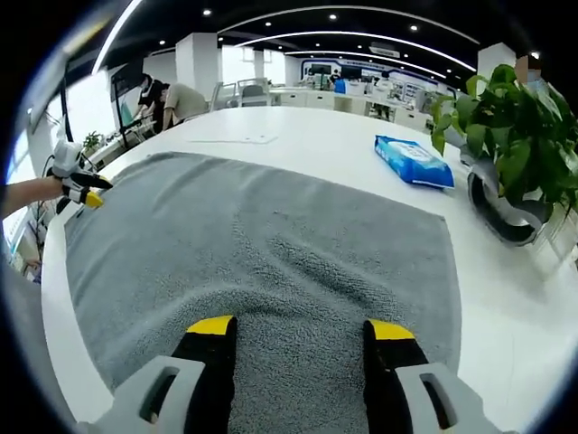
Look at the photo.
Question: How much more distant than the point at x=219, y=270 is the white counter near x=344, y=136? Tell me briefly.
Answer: Around 0.283 meters deeper.

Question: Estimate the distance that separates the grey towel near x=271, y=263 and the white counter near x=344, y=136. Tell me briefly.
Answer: Approximately 0.410 meters.

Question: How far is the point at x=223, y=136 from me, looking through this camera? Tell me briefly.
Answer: The point at x=223, y=136 sits about 0.442 meters away.

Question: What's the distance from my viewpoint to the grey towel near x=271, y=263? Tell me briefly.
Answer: Roughly 0.156 meters.

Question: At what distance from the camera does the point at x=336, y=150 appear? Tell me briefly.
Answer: Estimated at 0.349 meters.

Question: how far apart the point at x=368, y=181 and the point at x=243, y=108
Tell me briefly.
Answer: About 0.970 meters.

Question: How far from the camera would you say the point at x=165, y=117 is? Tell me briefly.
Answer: Around 1.277 meters.

